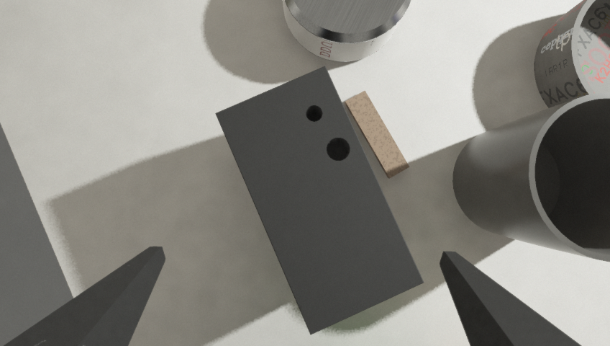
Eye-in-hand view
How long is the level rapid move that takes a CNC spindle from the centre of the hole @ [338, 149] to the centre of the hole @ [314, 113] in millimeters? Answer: 21
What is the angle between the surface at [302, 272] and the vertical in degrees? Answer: 90
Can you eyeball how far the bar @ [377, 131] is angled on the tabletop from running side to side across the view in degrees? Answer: 61
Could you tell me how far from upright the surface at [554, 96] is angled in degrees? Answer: 5
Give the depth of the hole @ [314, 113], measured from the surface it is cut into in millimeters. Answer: 16
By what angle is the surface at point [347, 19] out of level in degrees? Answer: 0
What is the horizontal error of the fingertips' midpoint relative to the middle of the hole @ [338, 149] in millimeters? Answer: 48
